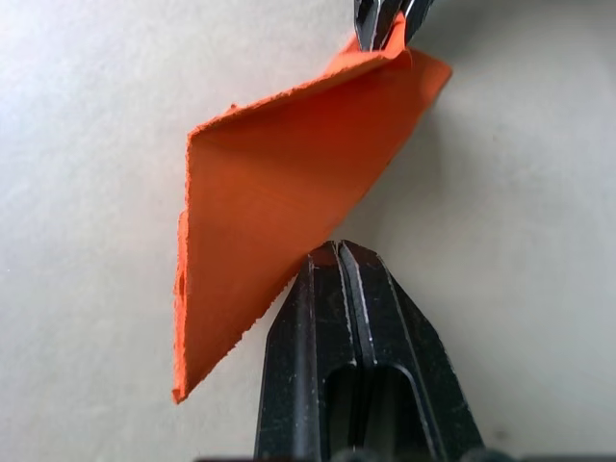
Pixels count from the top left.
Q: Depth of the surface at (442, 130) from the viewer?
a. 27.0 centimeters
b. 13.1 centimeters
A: b
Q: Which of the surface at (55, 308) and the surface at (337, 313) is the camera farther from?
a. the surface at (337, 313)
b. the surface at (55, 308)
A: b
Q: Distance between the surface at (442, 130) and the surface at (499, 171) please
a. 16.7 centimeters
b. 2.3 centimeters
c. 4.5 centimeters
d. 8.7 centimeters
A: b
